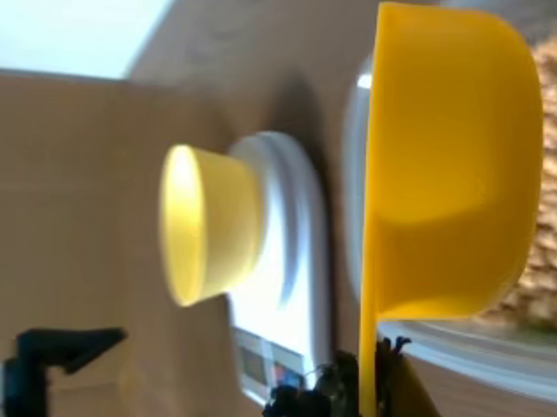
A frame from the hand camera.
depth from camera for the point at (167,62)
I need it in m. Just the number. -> 0.854
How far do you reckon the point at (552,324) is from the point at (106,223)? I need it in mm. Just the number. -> 1097
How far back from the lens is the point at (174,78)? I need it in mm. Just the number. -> 809
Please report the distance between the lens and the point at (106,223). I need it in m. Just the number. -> 1.180
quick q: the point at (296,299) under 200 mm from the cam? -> No
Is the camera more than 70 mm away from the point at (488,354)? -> Yes
